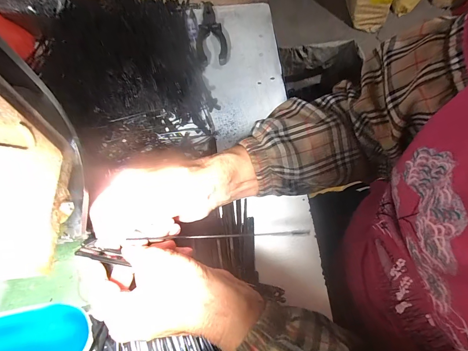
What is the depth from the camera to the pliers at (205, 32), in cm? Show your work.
Edges: (202, 4), (207, 63)
True span across the line of sight: about 10.4 cm
Span in pixels = sqrt((207 - 202)^2 + (63 - 4)^2) = 59 px
Focal length: about 260 px
Depth = focal length * true span / span in pixels = 260 * 10.4 / 59 = 45.8 cm
